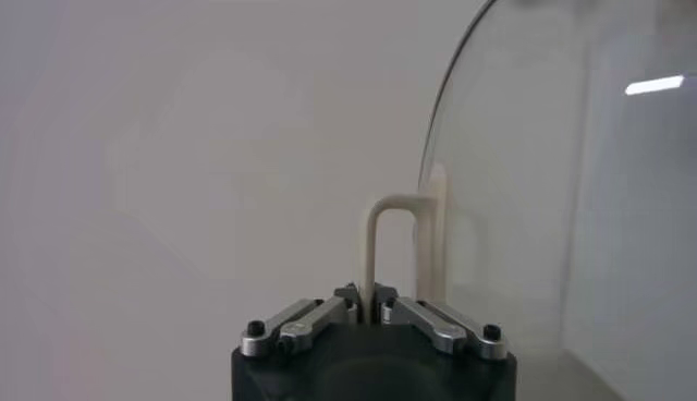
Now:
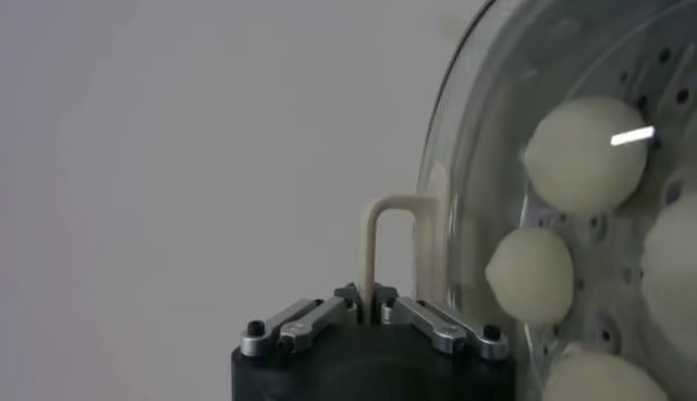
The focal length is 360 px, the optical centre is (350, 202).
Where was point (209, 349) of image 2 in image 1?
[278, 93]
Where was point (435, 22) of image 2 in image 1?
out of view
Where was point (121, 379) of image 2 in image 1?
[207, 121]
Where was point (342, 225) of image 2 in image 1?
out of view
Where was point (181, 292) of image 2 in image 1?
[250, 45]
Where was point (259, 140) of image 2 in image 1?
out of view
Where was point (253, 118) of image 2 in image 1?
out of view
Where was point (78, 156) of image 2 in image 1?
out of view
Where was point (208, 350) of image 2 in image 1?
[277, 94]
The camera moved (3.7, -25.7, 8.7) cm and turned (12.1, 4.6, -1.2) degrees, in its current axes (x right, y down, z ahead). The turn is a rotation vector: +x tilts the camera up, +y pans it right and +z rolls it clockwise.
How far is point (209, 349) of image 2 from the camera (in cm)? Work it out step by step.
Same point in image 1: (278, 93)
Lens distortion: small
Corrected for the turn = (278, 93) rotated by (-12.1, -4.6, 1.2) degrees = (252, 169)
Parallax in y = 169 - 349 = -180 px
Pixels from centre = 169 - 202 = -33 px
Depth = (focal length × move down - pixels from centre × move ahead) / parallax = (360 × (-25.7) - (-33) × 8.7) / (-180) = (-9252 - (-287.1)) / (-180) = -8964.9 / (-180) = 49.8 cm
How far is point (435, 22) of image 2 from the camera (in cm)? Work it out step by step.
Same point in image 1: out of view, so can't triangulate
Depth ≈ 56.2 cm
